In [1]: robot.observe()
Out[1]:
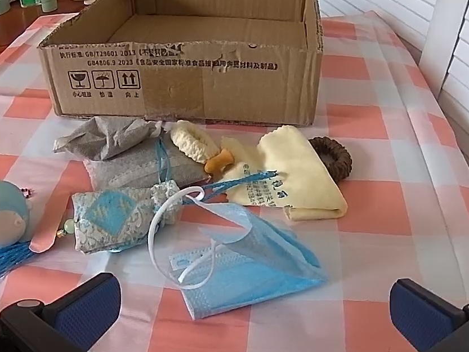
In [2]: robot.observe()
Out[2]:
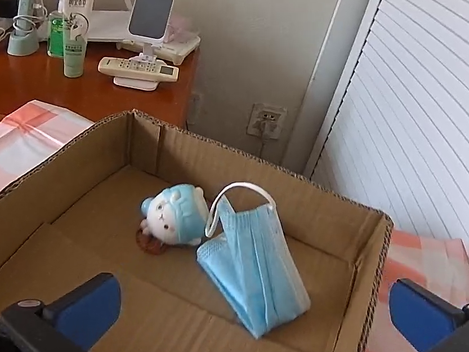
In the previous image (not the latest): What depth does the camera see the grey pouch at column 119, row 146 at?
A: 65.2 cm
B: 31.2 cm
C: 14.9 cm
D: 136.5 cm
B
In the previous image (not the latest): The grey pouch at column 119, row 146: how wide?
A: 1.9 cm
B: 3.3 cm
B
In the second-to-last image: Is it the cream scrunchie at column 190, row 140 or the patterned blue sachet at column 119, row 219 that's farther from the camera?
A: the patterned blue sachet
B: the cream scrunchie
B
